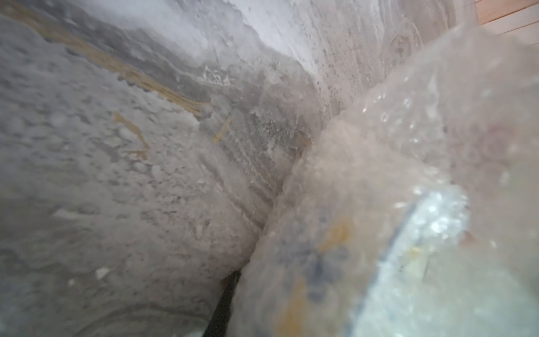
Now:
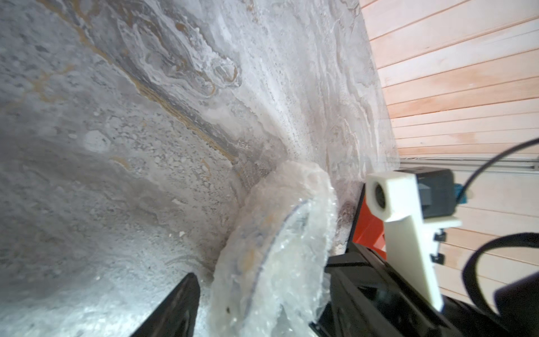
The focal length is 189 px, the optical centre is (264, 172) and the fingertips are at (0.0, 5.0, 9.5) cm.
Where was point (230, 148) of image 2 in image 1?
[187, 85]
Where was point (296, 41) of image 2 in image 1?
out of view
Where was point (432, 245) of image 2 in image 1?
out of view
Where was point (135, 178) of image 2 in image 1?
out of view
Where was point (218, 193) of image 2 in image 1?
[176, 180]
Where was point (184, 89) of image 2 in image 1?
out of view
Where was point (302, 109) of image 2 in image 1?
[337, 1]
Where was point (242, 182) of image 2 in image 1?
[229, 153]
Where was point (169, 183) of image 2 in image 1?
[31, 177]
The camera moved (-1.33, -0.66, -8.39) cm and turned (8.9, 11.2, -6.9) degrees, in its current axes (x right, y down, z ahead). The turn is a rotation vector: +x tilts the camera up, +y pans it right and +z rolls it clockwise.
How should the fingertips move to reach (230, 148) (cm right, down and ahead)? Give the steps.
In image 1: (187, 85)
Lens distortion: small
Corrected for the turn = (187, 85) rotated by (-8.9, -11.2, 6.9) degrees = (157, 101)
Parallax in x = 157 - 230 = -73 px
Pixels from centre = 157 - 264 = -107 px
Depth = (focal length * move right - pixels from centre * move ahead) / parallax = (189 * (-1.33) - (-107) * (-8.39)) / (-73) = (-251.37 - 897.73) / (-73) = -1149.1 / (-73) = 15.7 cm
Right of the camera = (x - centre x) * depth / focal length = (230 - 264) * 15.7 / 189 = -2.8 cm
Down from the camera = (y - centre y) * depth / focal length = (148 - 172) * 15.7 / 189 = -2.0 cm
From the fingertips = (right, down, depth) - fingertips = (-2.8, -2.0, 15.7) - (0.0, 5.0, 9.5) = (-2.8, -7.0, 6.2) cm
Would the fingertips close on that exact spot? no
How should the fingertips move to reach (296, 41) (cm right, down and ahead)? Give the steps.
In image 1: out of view, so can't triangulate
Estimated depth ~ 20.9 cm
Right of the camera ~ 3.5 cm
Down from the camera ~ -13.6 cm
From the fingertips = (right, down, depth) - fingertips = (3.5, -13.6, 20.9) - (0.0, 5.0, 9.5) = (3.5, -18.6, 11.4) cm
Would the fingertips close on that exact spot? no
